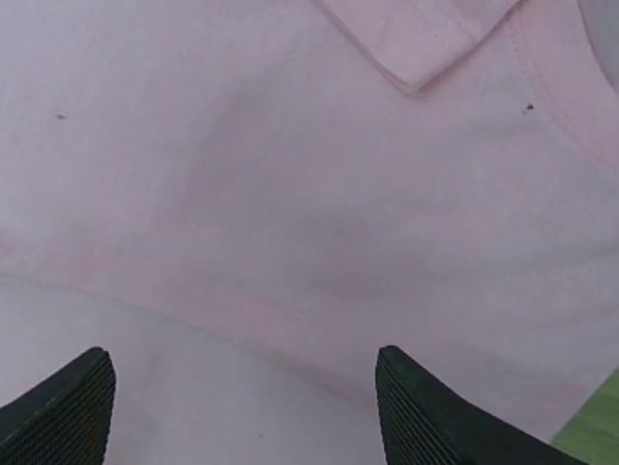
So how far away from us is the pink cloth at 141,111 in this picture? Report lengths in centimeters.
Answer: 21.9 cm
So how far away from us is point 51,332 in this picture? Report lengths in centimeters.
Answer: 22.8 cm
So how far away from us is point 162,420 in this picture? Report lengths in centimeters.
Answer: 22.8 cm
So how far away from us is point 467,72 in this picture? Report lengths in centimeters.
Answer: 20.9 cm
So how far away from us is point 123,188 in this picture? Report lengths in centimeters.
Answer: 22.1 cm
So how far away from us is point 441,69 in this picture? Report lengths in centimeters.
Answer: 21.0 cm
